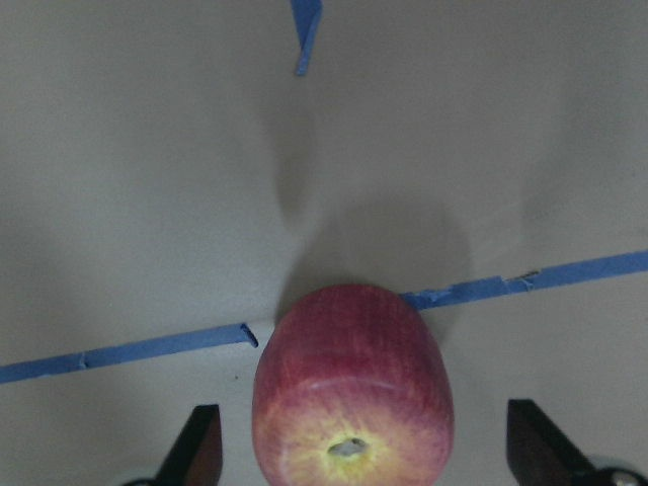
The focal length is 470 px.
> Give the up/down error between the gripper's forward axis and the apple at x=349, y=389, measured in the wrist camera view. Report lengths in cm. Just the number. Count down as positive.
-1.3
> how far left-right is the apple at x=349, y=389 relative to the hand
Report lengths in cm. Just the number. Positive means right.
-0.4
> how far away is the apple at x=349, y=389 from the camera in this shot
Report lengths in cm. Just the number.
14.7
